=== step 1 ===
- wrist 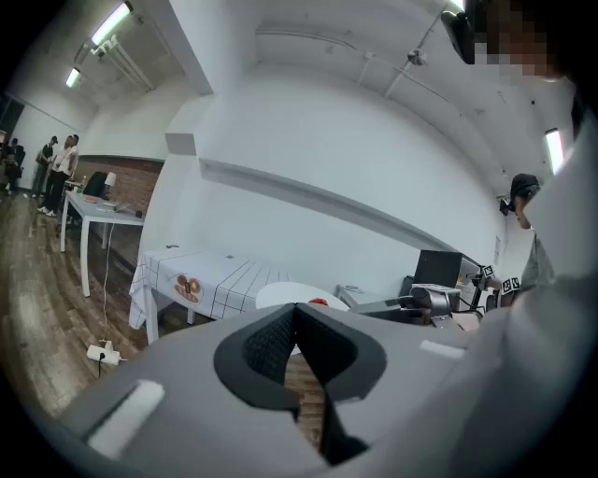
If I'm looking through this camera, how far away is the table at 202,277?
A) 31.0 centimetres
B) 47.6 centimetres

B

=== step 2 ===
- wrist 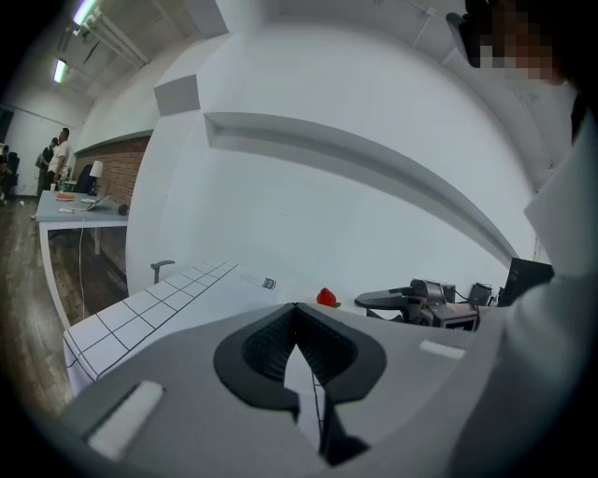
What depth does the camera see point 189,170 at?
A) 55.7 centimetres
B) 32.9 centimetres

A

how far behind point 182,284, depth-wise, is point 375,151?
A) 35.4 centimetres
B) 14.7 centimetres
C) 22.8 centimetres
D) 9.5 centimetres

C

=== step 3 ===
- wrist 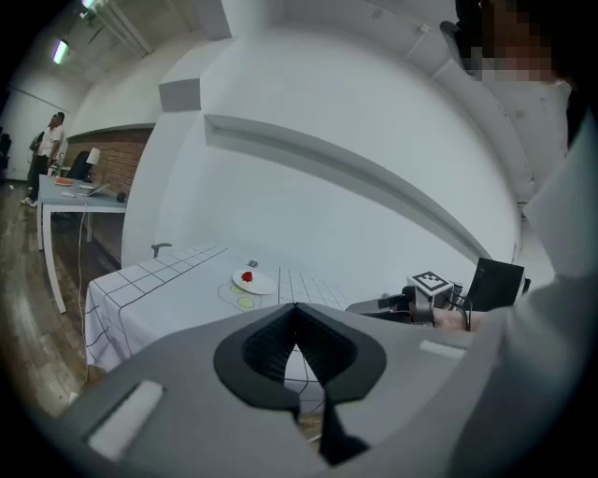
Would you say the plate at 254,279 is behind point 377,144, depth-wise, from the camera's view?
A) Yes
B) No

B

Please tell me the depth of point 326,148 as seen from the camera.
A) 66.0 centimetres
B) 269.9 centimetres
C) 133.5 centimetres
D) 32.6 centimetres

A

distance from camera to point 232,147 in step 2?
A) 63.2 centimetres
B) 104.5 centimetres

A

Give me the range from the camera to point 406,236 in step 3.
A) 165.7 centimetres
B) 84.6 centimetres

B

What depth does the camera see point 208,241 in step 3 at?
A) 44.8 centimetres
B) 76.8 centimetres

B

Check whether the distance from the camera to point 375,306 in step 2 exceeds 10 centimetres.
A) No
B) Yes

B

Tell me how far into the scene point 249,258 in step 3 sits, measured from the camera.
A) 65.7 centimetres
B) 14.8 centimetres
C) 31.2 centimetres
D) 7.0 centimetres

A

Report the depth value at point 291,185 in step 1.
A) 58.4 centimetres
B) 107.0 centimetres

B

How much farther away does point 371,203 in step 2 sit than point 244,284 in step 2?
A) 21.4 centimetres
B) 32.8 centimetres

A

